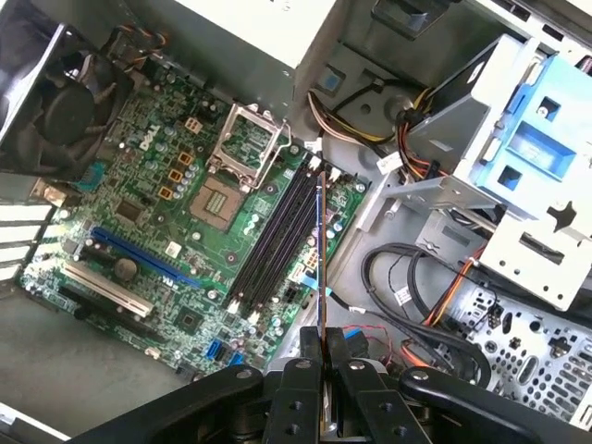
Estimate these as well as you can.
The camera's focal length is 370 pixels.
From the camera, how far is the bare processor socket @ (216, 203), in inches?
13.5 in
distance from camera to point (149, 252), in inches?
13.5 in
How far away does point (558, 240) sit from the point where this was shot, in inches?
8.3 in
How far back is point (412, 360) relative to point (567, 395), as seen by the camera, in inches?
3.6 in
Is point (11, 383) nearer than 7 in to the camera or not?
nope
